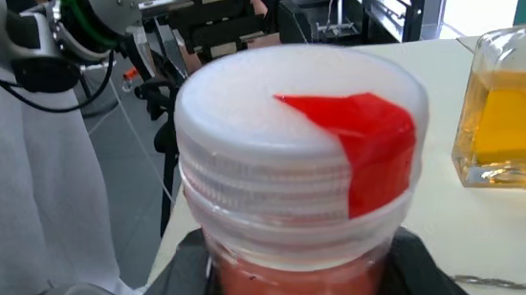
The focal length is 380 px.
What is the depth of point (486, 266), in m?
0.260
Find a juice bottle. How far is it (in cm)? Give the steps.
Position in the image: (506, 145)
Edges: (505, 30), (505, 186)
Size in pixels = 186 - 30 = 156 px
Physical size ~ 12.6 cm
Distance from the camera = focal length * physical size / size in pixels = 380 * 12.6 / 156 = 30.7 cm
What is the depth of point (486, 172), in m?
0.318
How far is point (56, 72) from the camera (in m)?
0.346
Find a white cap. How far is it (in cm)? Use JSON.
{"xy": [266, 174], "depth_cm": 5.3}
